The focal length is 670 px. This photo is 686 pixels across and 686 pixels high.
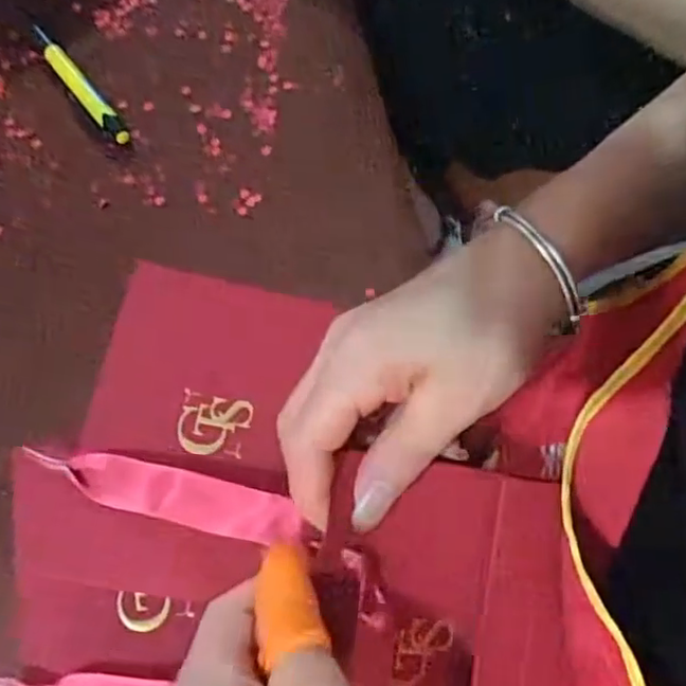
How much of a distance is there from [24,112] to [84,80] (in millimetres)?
36

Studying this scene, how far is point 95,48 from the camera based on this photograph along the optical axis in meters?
0.386

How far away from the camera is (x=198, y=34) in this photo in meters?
0.393

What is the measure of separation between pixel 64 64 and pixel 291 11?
0.133m

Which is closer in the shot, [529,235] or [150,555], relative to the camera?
[529,235]

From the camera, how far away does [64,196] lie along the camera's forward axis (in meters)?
0.356

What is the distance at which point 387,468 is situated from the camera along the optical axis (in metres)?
0.231

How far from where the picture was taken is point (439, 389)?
22.2 centimetres

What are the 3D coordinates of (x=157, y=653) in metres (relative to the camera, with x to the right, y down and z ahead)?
(-0.073, 0.122, 0.264)

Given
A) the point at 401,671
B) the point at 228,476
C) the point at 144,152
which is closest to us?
the point at 401,671

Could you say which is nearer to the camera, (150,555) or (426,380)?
(426,380)

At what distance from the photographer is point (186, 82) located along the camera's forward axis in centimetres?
37.9

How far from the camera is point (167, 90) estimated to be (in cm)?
37.7

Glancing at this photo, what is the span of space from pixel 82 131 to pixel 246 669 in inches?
11.49

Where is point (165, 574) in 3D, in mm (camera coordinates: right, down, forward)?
(-69, 91, 263)

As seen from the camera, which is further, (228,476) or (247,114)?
(247,114)

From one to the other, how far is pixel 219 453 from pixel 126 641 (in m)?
0.080

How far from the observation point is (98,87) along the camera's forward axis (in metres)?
0.375

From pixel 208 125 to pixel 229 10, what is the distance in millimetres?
83

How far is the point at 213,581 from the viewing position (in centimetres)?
26.5

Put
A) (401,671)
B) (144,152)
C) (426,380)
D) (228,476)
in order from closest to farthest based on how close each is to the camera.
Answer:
(426,380), (401,671), (228,476), (144,152)

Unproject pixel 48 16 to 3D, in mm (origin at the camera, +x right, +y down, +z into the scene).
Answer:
(-170, -188, 387)

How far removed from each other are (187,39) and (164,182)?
9.8cm
